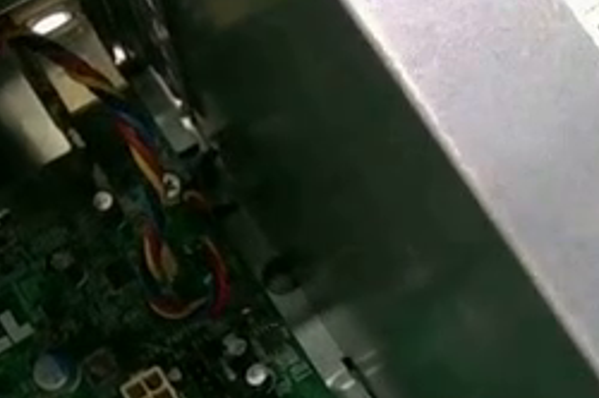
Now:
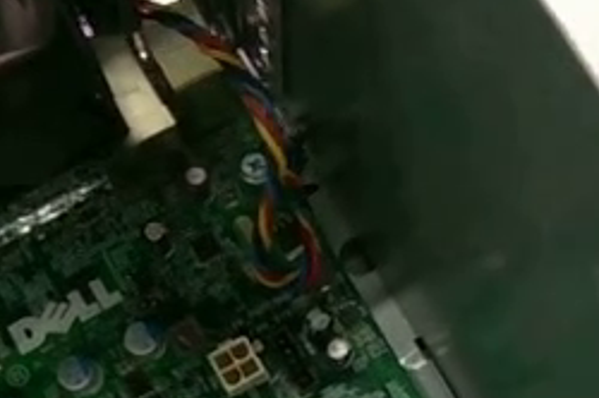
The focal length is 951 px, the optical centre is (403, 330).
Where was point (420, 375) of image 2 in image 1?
[349, 395]
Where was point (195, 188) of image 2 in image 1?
[103, 213]
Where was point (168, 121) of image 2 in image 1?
[65, 146]
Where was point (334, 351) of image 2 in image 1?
[252, 377]
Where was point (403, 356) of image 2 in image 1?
[330, 377]
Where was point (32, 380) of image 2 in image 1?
out of view
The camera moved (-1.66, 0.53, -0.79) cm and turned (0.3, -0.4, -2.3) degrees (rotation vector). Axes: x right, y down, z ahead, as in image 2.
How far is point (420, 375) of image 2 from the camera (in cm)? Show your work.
Match in image 1: (349, 395)
Lens distortion: small
Corrected for the turn = (349, 395) rotated by (-0.3, 0.4, 2.3) degrees = (353, 398)
Parallax in x = 353 − 420 = -67 px
Pixels from centre = 353 − 403 = -50 px
Depth = (focal length × move right − pixels from centre × move ahead) / parallax = (951 × (-1.66) − (-50) × (-0.79)) / (-67) = (-1578.66 − 39.5) / (-67) = -1618.16 / (-67) = 24.2 cm
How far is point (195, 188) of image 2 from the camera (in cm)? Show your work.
Match in image 1: (103, 213)
Lens distortion: small
Corrected for the turn = (103, 213) rotated by (-0.3, 0.4, 2.3) degrees = (115, 207)
Parallax in x = 115 − 195 = -80 px
Pixels from centre = 115 − 403 = -288 px
Depth = (focal length × move right − pixels from centre × move ahead) / parallax = (951 × (-1.66) − (-288) × (-0.79)) / (-80) = (-1578.66 − 227.52) / (-80) = -1806.18 / (-80) = 22.6 cm
